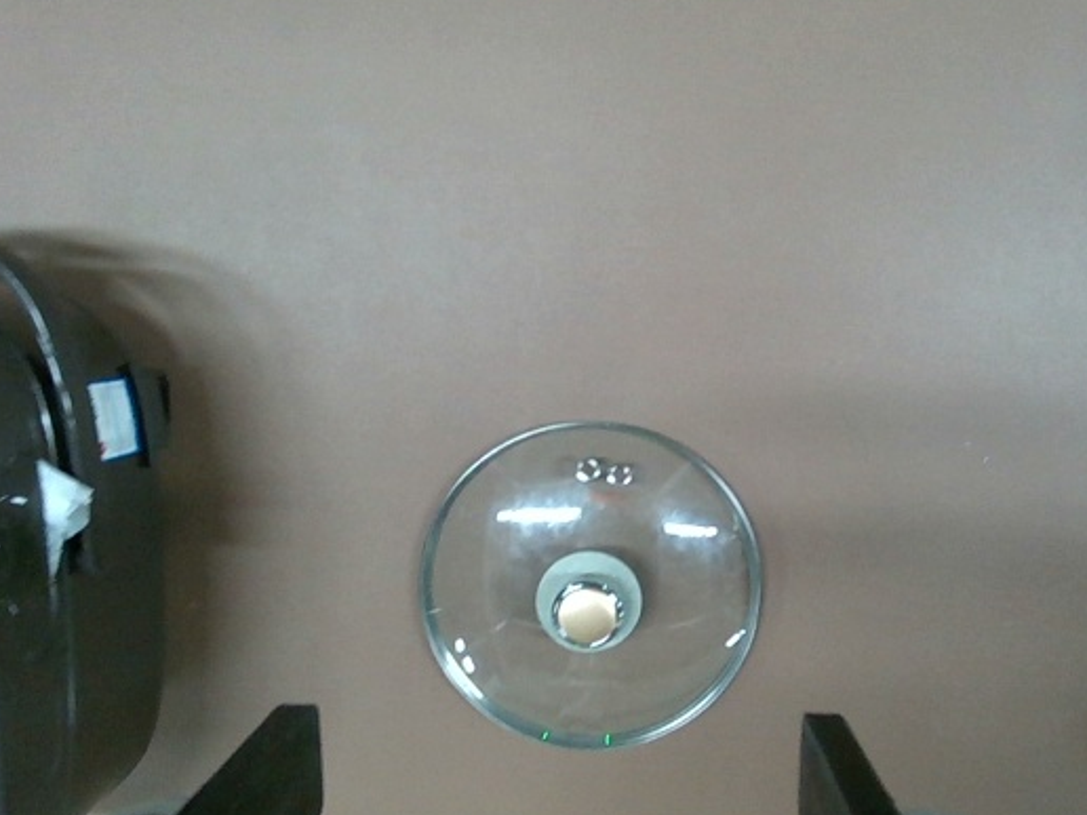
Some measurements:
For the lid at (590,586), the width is 242 mm.
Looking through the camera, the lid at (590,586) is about 530 mm away.
